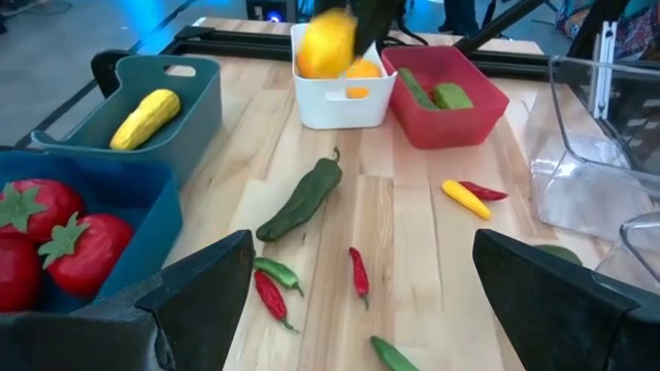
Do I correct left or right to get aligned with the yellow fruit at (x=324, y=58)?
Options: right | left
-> left
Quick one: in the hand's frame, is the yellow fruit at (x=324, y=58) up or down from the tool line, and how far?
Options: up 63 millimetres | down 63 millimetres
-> up 63 millimetres
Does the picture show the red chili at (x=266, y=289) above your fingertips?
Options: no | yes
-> no
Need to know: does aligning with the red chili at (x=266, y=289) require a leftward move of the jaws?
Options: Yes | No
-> Yes
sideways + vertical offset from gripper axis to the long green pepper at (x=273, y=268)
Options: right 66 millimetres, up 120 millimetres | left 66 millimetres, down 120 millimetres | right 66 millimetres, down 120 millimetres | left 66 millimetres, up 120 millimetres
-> left 66 millimetres, down 120 millimetres
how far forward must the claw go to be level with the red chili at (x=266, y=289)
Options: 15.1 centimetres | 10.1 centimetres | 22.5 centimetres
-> 15.1 centimetres
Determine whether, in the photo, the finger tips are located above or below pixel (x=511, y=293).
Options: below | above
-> above
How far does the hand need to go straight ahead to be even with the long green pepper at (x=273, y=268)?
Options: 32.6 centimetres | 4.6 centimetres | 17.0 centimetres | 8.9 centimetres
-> 17.0 centimetres
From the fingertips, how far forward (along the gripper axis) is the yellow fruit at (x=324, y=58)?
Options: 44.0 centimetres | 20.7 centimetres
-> 20.7 centimetres
